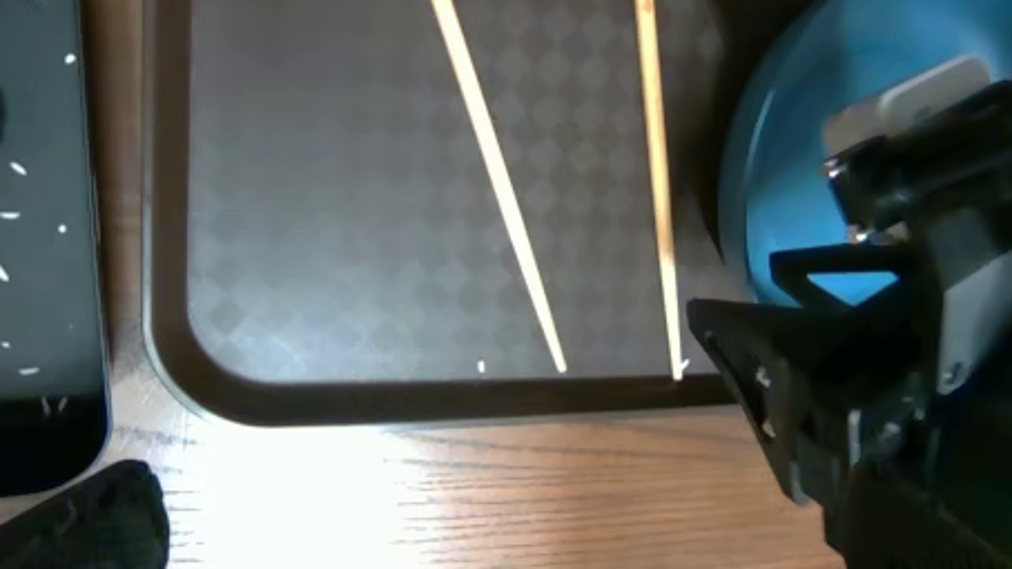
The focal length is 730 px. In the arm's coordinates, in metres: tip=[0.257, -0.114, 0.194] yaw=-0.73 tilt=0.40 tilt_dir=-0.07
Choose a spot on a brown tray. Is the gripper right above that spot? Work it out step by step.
Brown tray: pixel (335, 291)
Going straight down, the gripper lands at: (329, 221)
Error right in the picture ≈ 0.001 m
Error up in the picture ≈ -0.028 m
Picture right, in the arm's axes = (cos(yaw), sin(yaw)) = (cos(-0.73), sin(-0.73)) = (0.745, -0.667)
Picture up, in the arm's axes = (-sin(yaw), cos(yaw)) = (0.667, 0.745)
Move = error right × picture right + error up × picture up = 0.001 × (0.745, -0.667) + (-0.028) × (0.667, 0.745) = (-0.018, -0.022) m
Target = tip + move = (0.257, -0.114) + (-0.018, -0.022) = (0.239, -0.136) m
Length of the move = √((-0.018)² + (-0.022)²) = 0.028 m
Lined up (within 0.02 m)? 0.028 ≥ 0.02, so no
